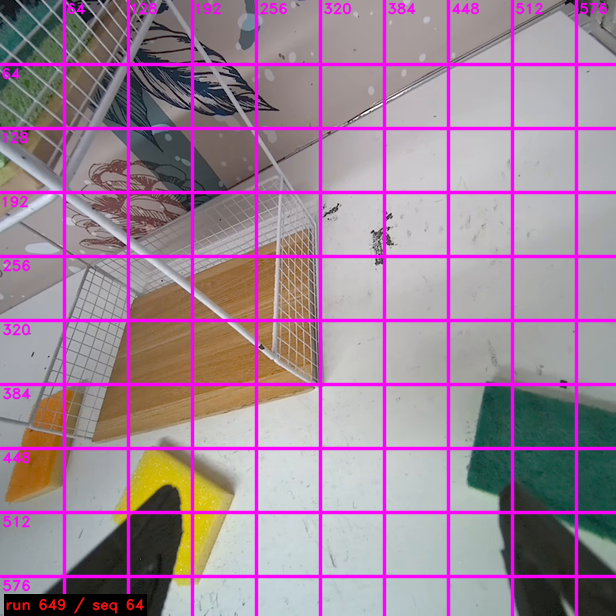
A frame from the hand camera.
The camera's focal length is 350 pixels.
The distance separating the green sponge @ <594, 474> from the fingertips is 0.192m.
